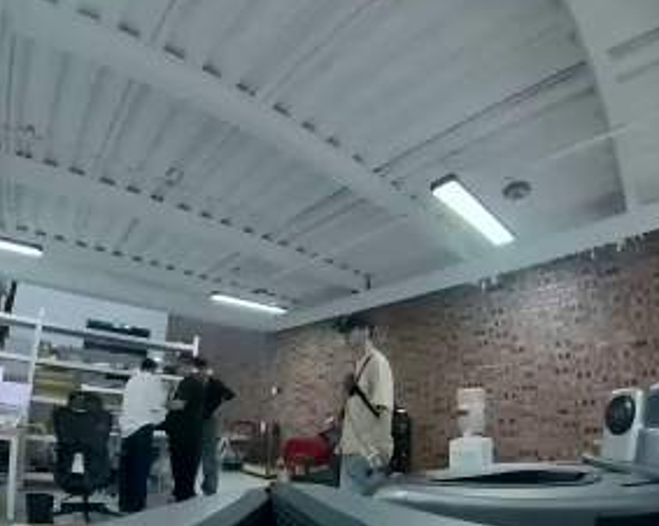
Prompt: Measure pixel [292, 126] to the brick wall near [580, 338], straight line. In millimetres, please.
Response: 2927 mm

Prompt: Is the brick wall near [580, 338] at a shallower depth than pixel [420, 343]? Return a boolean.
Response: true

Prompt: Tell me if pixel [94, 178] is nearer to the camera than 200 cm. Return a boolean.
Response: false

